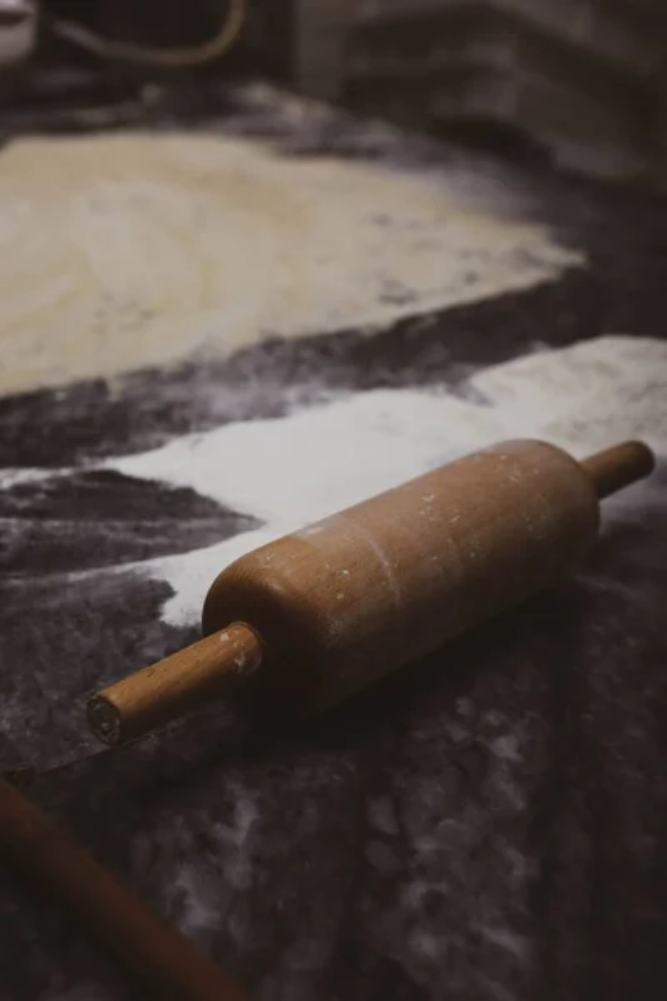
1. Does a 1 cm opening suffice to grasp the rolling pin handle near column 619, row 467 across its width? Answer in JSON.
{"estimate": false}
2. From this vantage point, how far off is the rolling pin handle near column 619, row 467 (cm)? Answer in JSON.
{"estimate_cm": 108.2}
